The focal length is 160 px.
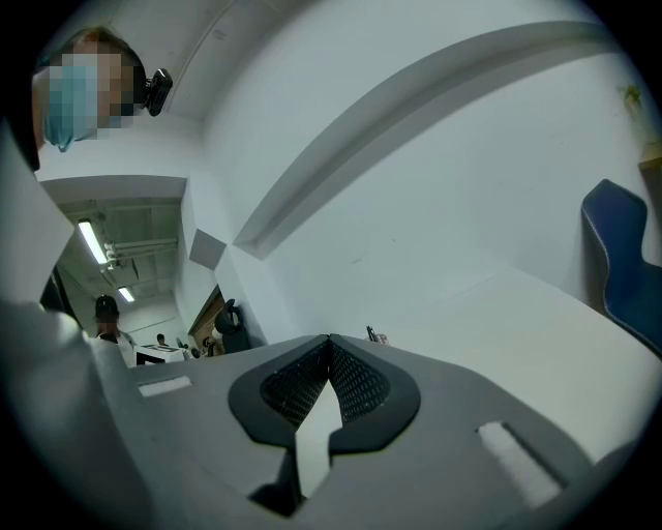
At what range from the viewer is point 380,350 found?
8.0 cm

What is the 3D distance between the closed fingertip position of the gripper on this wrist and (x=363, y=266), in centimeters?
54.0

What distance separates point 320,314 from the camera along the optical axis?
787mm

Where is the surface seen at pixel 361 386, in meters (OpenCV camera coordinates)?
(0.015, 0.067, 0.068)

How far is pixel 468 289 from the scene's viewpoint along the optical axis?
1.432 ft

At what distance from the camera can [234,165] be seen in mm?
750

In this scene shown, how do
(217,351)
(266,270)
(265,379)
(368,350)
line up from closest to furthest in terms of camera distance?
(265,379) < (368,350) < (266,270) < (217,351)

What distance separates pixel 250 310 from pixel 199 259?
597 millimetres

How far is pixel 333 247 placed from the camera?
68.9 centimetres

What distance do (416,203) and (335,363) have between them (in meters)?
0.56

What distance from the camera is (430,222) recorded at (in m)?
0.48

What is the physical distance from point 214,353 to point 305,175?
9.561ft

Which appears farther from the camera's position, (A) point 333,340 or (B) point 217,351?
(B) point 217,351

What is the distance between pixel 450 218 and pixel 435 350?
0.50m

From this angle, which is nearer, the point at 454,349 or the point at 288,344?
the point at 288,344

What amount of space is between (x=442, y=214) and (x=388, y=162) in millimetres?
274

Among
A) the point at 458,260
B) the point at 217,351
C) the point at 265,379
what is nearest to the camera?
the point at 265,379

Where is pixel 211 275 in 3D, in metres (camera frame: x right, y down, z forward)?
(-1.141, 0.154, 1.256)

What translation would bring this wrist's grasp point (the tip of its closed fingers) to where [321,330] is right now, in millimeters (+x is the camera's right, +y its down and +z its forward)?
(-54, 333, 696)

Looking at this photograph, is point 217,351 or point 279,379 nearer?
point 279,379

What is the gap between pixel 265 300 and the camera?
2.818 ft

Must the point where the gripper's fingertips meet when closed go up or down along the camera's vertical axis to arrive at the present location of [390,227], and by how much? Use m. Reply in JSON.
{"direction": "up", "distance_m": 0.173}

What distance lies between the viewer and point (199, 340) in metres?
2.86

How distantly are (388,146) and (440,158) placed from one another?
0.20m

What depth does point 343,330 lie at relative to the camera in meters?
0.72

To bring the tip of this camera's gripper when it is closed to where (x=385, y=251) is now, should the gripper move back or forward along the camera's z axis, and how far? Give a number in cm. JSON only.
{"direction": "forward", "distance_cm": 47.0}

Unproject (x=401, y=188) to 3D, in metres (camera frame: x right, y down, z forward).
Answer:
(0.250, -0.255, 0.508)
